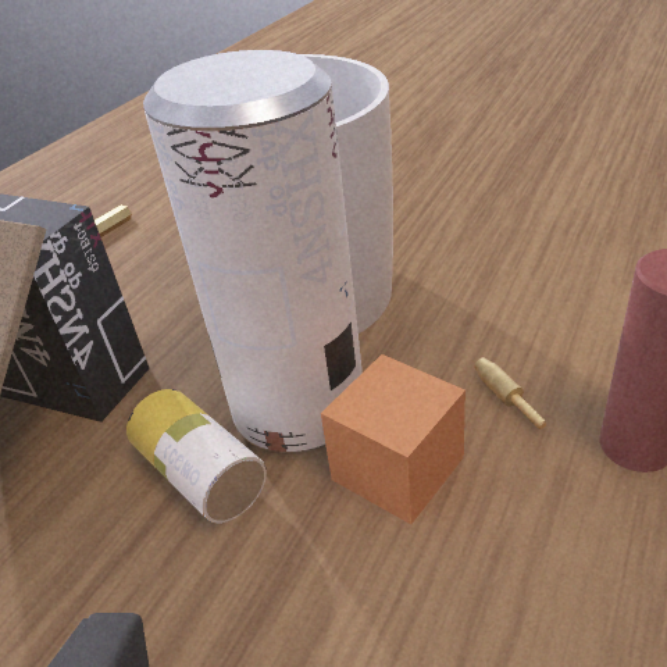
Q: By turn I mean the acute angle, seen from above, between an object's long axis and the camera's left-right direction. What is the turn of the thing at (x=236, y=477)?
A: approximately 48°
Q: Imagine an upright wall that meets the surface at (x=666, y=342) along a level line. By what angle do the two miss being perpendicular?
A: approximately 90°
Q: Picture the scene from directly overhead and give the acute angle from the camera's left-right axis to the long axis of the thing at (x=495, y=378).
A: approximately 65°
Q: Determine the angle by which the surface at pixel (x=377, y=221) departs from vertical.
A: approximately 2°
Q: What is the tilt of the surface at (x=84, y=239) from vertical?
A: approximately 0°
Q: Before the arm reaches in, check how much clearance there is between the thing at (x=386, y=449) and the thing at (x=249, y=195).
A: approximately 7mm
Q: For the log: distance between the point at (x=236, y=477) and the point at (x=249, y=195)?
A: approximately 96mm
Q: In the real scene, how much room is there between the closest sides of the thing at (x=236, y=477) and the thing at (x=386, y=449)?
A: approximately 22mm
